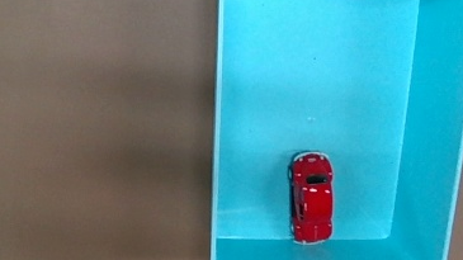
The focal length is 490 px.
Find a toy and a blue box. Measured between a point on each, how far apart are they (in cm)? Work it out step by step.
Toy: at (310, 168), depth ~ 54.8 cm
Blue box: at (353, 69), depth ~ 55.0 cm
Difference in the image plane ~ 12.1 cm
Depth difference = 55.0 - 54.8 = 0.2 cm
Total distance = sqrt(difference in the image plane**2 + depth difference**2) = sqrt(12.1**2 + 0.2**2) = 12.1 cm
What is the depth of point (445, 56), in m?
0.49
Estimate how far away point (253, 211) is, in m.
0.59
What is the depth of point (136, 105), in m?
0.56
